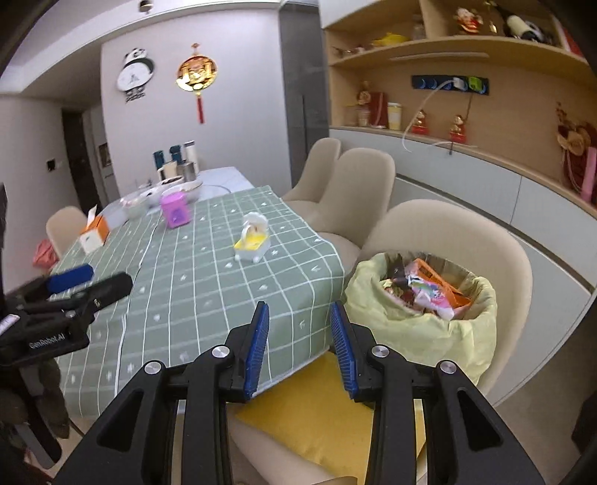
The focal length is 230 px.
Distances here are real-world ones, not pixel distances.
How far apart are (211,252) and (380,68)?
4.950 feet

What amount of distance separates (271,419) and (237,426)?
136mm

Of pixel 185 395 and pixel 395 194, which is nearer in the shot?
pixel 185 395

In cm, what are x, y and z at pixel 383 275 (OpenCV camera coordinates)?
(13.7, 4.1, 36.1)

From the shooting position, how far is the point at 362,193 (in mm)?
969

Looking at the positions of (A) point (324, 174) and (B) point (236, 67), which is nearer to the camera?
(A) point (324, 174)

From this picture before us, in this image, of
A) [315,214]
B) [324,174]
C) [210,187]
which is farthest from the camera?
[324,174]

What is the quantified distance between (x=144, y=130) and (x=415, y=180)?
221.5 cm

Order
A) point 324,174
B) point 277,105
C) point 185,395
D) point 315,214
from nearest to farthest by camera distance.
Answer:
point 185,395, point 315,214, point 324,174, point 277,105

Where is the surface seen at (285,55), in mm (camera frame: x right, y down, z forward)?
(-134, -1836, 1581)

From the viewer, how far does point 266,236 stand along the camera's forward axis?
1.580 feet

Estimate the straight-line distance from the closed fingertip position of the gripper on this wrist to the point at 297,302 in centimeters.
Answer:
23.1

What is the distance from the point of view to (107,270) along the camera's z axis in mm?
452

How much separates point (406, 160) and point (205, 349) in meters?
1.039

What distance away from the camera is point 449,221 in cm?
37.1

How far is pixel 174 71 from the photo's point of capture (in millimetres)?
1386

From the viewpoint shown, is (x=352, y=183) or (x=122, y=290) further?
(x=352, y=183)

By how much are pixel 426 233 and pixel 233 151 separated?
2.092 metres

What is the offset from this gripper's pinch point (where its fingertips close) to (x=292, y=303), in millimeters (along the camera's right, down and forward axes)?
(-12, 45, 224)

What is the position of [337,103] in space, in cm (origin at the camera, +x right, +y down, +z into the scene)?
(25.7, -99.7, 131.5)

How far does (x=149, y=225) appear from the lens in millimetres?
662

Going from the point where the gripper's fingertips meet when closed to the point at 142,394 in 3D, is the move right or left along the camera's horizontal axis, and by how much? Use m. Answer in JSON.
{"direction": "left", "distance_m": 0.056}

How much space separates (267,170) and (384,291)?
7.301 ft

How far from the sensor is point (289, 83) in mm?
1711

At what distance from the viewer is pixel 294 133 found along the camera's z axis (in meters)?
1.971

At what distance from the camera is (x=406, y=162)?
3.001ft

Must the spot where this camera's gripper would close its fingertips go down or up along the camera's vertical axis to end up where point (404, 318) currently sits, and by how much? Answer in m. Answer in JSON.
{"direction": "down", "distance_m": 0.043}
